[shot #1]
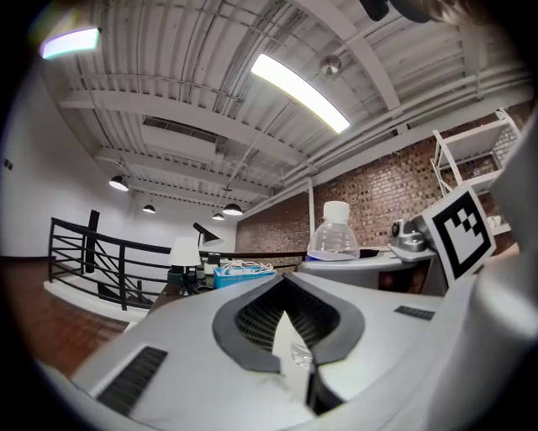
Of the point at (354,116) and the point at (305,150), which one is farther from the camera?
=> point at (305,150)
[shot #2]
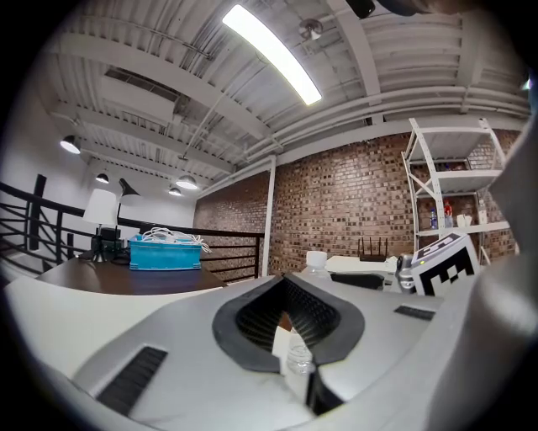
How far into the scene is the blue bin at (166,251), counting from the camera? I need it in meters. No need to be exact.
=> 0.5
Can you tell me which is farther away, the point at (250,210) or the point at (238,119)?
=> point at (250,210)
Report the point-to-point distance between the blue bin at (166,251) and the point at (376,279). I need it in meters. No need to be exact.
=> 0.8
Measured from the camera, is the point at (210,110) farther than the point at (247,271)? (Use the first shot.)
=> yep
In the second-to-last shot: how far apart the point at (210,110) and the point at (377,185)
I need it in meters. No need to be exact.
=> 2.7
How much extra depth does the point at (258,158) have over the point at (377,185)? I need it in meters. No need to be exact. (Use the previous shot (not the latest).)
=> 1.1
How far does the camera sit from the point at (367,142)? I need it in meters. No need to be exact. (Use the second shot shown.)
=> 1.4
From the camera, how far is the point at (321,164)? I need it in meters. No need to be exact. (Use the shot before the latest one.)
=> 2.1
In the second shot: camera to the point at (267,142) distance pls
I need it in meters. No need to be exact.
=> 2.0
